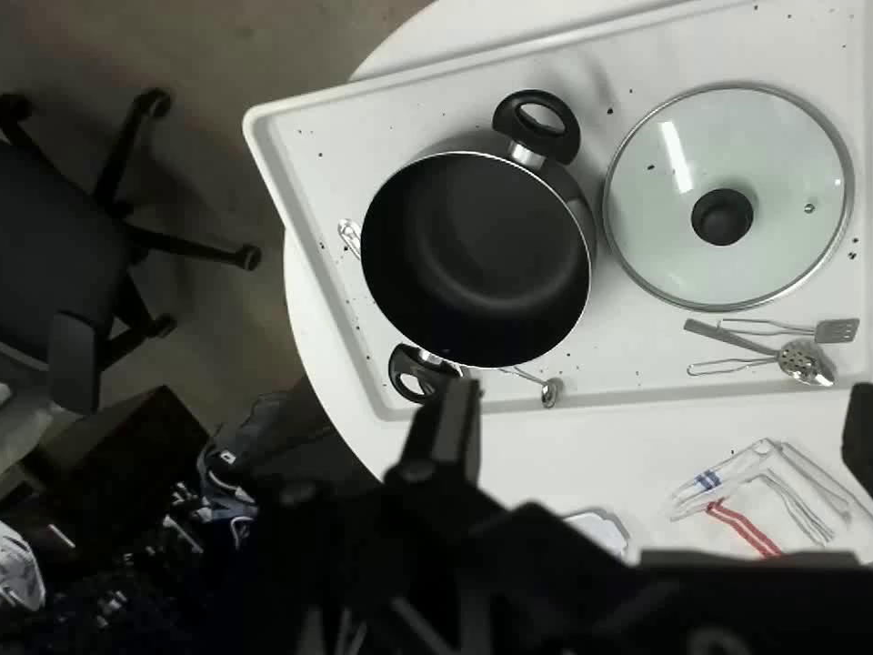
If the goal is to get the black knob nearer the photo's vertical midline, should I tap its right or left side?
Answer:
right
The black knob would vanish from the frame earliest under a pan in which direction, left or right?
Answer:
left
